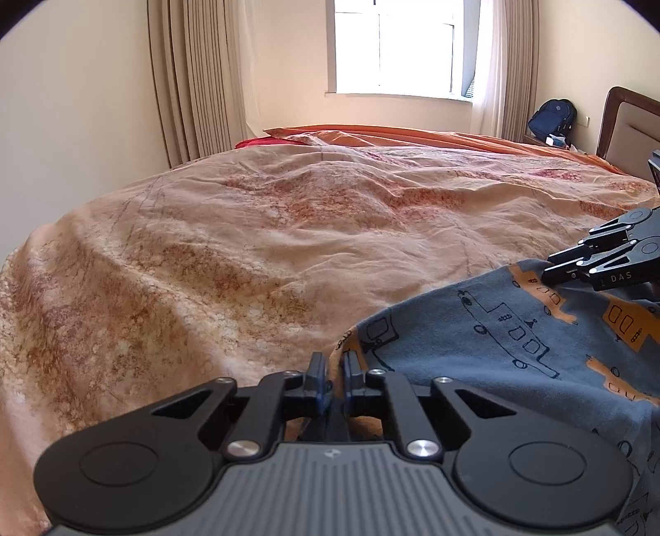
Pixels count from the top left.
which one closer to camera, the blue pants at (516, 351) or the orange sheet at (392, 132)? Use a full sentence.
In this photo, of the blue pants at (516, 351) and the orange sheet at (392, 132), the one closer to the camera is the blue pants.
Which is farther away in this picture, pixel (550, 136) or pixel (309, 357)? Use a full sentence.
Between pixel (550, 136) and pixel (309, 357), the greater distance from the camera belongs to pixel (550, 136).
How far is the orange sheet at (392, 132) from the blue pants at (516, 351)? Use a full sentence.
A straight line from the orange sheet at (392, 132) to the blue pants at (516, 351) would be 43 inches long.
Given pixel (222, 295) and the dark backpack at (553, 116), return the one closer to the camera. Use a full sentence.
Looking at pixel (222, 295) and the dark backpack at (553, 116), the camera sits closer to pixel (222, 295).
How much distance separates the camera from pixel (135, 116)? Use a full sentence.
From where the picture was taken, pixel (135, 116) is about 60 inches away.
